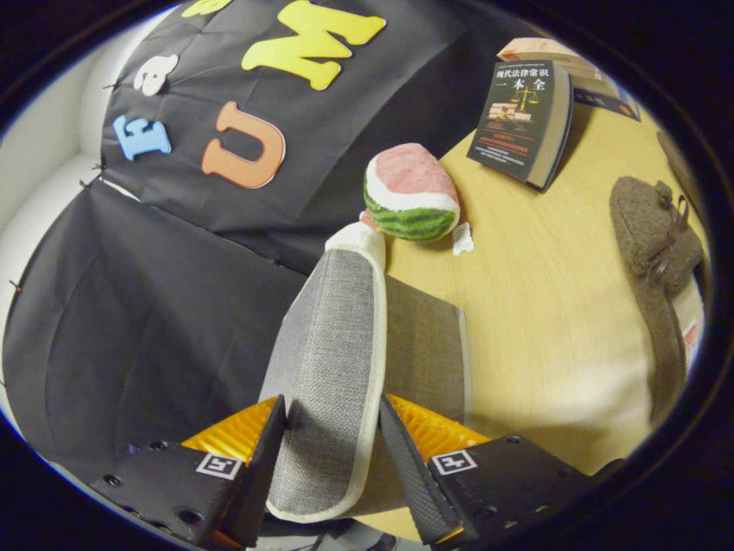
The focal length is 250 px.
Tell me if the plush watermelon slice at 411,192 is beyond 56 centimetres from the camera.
No.
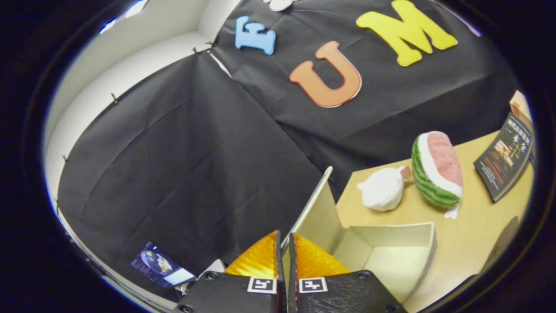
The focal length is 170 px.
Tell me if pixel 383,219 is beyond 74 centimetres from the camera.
No.
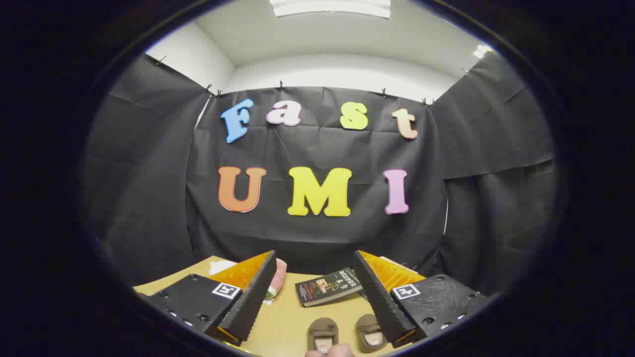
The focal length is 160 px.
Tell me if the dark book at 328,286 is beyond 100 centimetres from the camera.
No.
